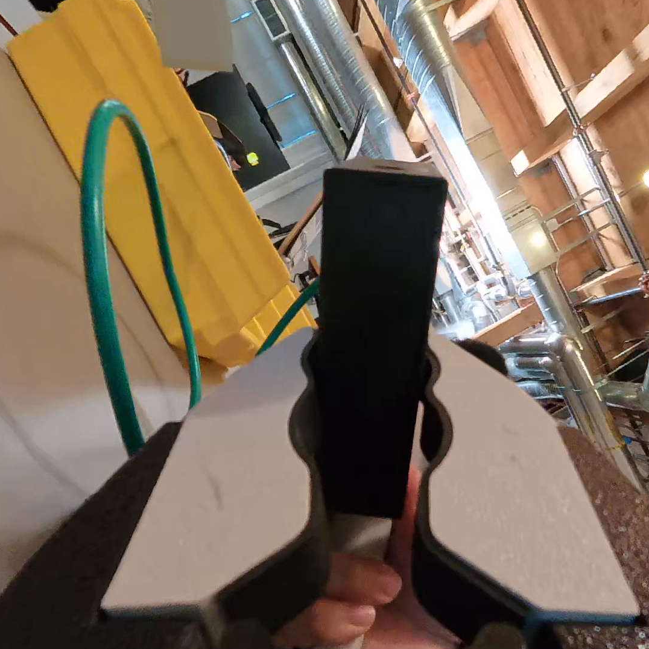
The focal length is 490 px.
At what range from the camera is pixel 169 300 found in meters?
0.377

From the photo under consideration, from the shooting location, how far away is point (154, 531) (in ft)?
0.235

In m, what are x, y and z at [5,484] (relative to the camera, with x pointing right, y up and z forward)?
(-0.085, -0.045, 0.137)

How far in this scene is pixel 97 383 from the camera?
22.7cm

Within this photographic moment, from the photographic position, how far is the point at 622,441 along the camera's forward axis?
344.5 cm

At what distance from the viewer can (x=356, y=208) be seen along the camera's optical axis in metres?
0.098

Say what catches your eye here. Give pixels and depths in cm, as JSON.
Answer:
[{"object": "black switch", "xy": [374, 300], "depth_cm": 10.4}]

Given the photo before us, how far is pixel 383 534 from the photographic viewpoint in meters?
0.185

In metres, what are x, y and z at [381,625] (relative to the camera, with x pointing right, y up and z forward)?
(0.026, -0.132, 0.195)

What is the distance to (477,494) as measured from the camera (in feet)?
0.240

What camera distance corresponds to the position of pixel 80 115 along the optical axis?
40.7cm
